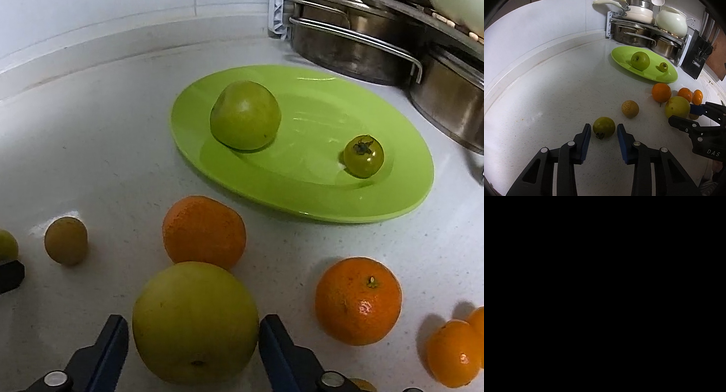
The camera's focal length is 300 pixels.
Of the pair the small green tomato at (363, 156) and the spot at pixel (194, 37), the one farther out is the spot at pixel (194, 37).
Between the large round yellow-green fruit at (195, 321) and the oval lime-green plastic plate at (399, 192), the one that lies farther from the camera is the oval lime-green plastic plate.
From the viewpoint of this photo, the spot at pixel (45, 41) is twelve inches away.
